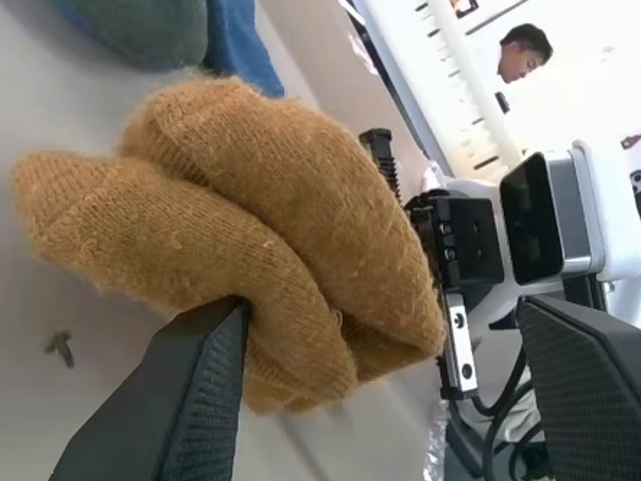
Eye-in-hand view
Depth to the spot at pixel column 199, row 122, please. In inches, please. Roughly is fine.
4 inches
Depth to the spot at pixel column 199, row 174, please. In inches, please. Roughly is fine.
4 inches
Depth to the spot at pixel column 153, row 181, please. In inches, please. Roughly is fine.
4 inches
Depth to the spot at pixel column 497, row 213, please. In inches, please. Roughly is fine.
9 inches
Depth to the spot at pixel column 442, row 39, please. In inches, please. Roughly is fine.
14 inches
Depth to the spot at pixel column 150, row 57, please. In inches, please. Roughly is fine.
8 inches
